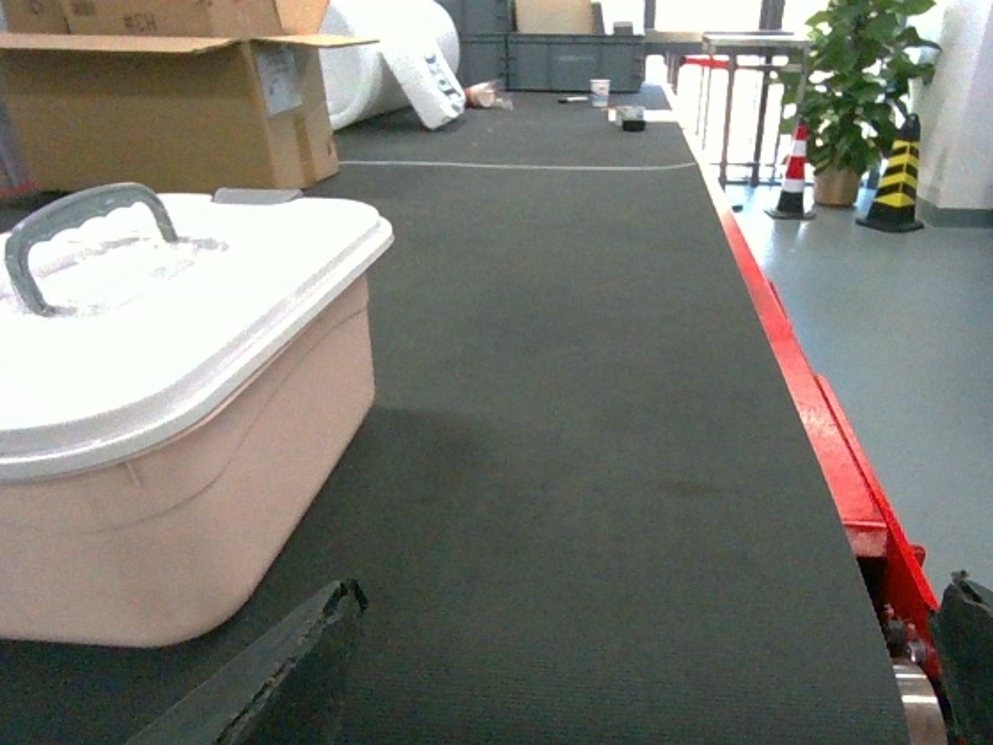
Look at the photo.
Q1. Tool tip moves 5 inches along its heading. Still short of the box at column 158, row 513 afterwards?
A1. Yes.

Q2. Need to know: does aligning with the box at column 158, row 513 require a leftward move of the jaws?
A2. Yes.

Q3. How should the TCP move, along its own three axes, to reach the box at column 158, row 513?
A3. Left 7.7 inches; down 4.3 inches; forward 6.7 inches.

